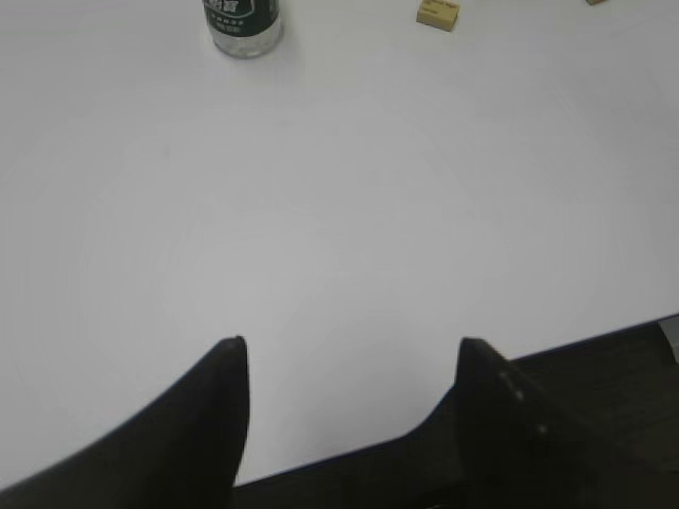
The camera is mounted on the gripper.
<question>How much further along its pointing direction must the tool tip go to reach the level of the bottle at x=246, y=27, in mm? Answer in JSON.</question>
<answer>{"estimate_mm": 327}</answer>
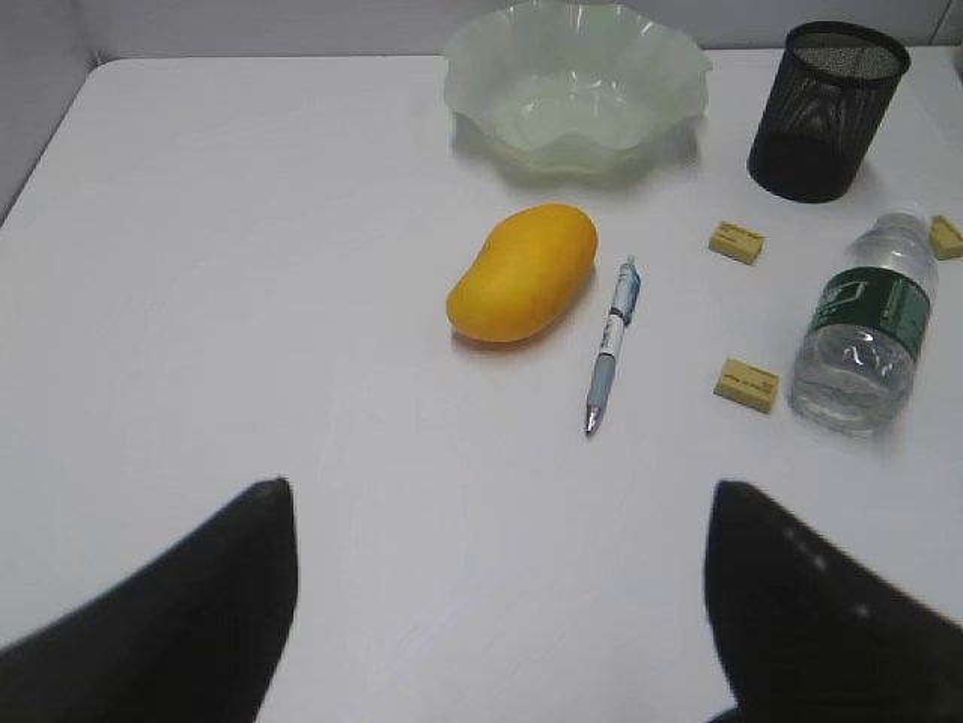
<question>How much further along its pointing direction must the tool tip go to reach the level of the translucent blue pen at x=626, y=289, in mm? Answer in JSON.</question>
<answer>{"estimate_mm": 363}</answer>
